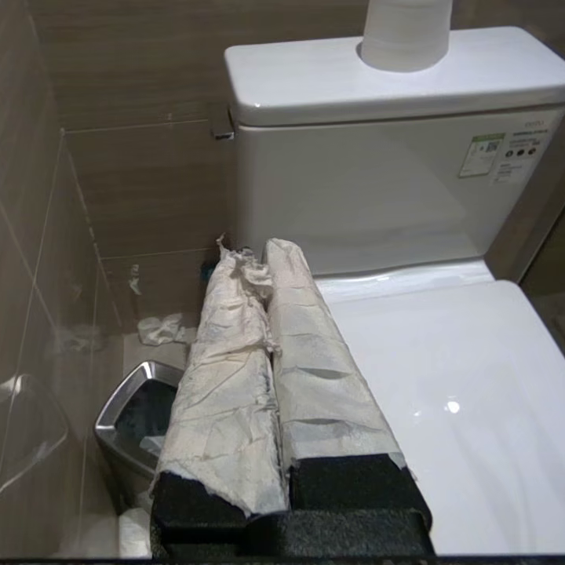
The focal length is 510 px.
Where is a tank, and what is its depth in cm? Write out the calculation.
Location: (387, 158)
Edge pixels: (237, 163), (549, 141)
Span in pixels = √((549 - 237)² + (163 - 141)²) = 313 px
True span ≈ 41.1 cm
Distance from the camera = focal length · true span / span in pixels = 510 · 41.1 / 313 = 67.0 cm
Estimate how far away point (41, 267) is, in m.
0.677
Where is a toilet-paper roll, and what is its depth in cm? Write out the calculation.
Location: (405, 44)
Edge pixels: (364, 36), (448, 36)
Span in pixels = 448 - 364 = 84 px
True span ≈ 10.5 cm
Distance from the camera = focal length · true span / span in pixels = 510 · 10.5 / 84 = 63.8 cm
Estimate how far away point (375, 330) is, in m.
0.735
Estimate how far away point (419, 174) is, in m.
0.680
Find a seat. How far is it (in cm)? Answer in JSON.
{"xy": [512, 461], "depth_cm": 59.2}
